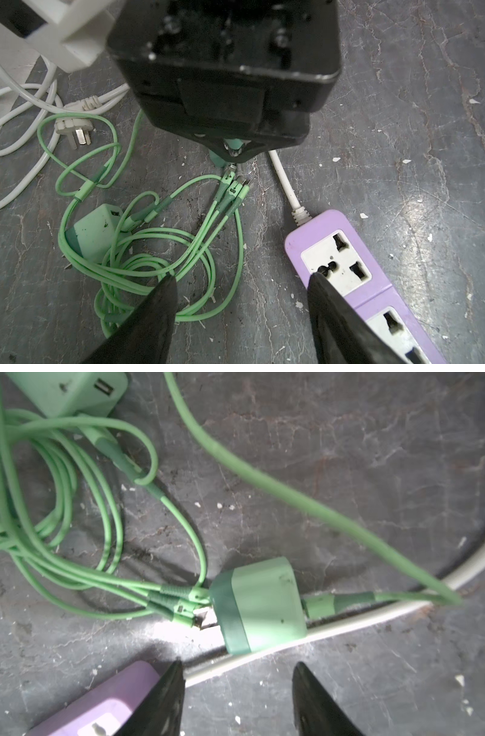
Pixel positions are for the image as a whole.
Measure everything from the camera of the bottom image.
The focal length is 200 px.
[request] Depth comparison between the purple power strip at (111, 694) and the green plug at (259, 605): which is farther?
[reply] It would be the purple power strip.
[request] Depth comparison between pixel (10, 568) and pixel (119, 481): which is farther?
[reply] It would be pixel (10, 568).
[request] Depth comparison between pixel (280, 428) and pixel (17, 716): which is farther?
[reply] It would be pixel (17, 716).
[request] Depth comparison between pixel (339, 412) and pixel (238, 699): which is farther?
[reply] It would be pixel (238, 699).
[request] Is the camera more than 200mm away from pixel (304, 397)?
[reply] No
[request] How much distance lies between the green plug at (259, 605) and the purple power strip at (111, 694), point to point (millimeters)?
[reply] About 113mm apart.
[request] Estimate the distance that separates pixel (280, 428) and pixel (238, 699). Give it in millimeters.
[reply] Best guess: 173mm.
